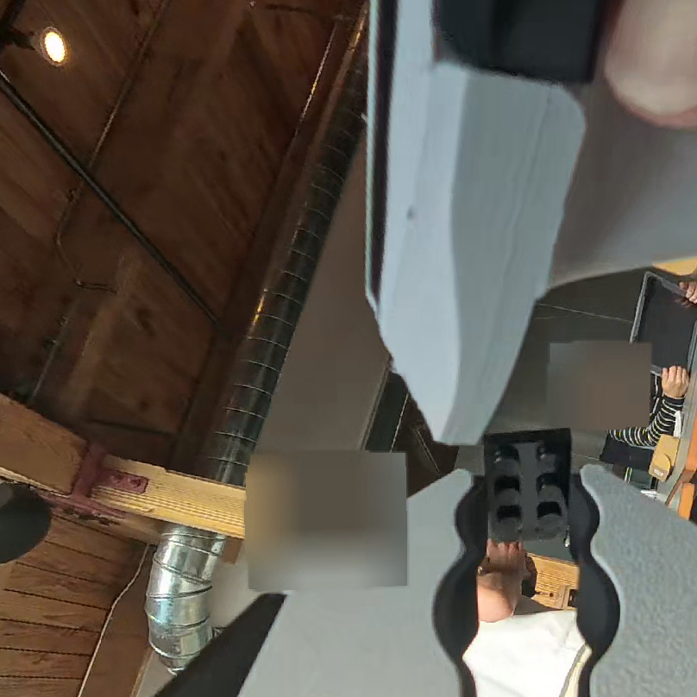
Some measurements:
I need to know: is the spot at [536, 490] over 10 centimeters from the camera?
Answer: yes
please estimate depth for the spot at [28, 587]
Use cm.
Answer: The photo places the spot at [28, 587] at a depth of 360.0 centimeters.
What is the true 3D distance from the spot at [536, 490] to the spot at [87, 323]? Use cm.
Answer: The straight-line distance between the spot at [536, 490] and the spot at [87, 323] is 343.2 centimeters.
